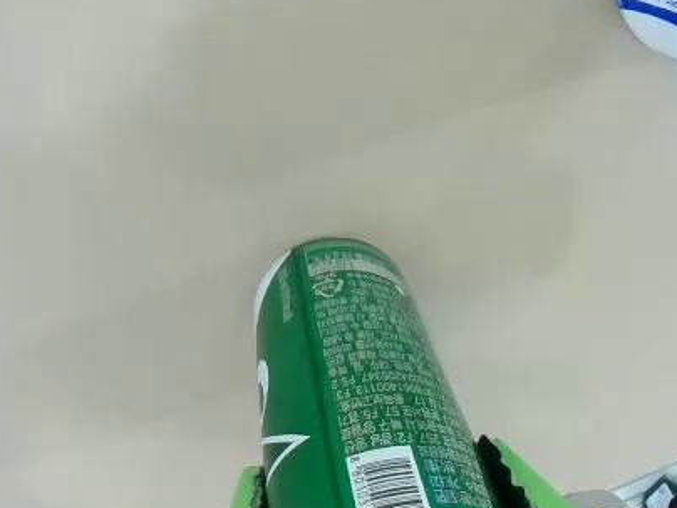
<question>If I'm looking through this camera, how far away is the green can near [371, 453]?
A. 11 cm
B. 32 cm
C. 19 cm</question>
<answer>A.</answer>
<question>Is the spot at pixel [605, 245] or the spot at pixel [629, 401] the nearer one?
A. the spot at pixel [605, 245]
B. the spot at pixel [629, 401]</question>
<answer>A.</answer>
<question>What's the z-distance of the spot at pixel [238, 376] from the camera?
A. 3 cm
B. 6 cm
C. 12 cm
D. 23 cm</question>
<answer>D.</answer>
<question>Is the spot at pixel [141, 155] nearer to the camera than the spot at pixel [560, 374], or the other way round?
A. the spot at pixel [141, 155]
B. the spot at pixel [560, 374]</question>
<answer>A.</answer>
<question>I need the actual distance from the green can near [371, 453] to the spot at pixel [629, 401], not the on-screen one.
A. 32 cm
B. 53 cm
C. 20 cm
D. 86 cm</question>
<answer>C.</answer>
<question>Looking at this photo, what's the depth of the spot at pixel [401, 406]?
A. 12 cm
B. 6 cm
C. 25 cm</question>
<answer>A.</answer>
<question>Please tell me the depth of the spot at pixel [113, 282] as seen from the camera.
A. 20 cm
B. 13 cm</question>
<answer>A.</answer>
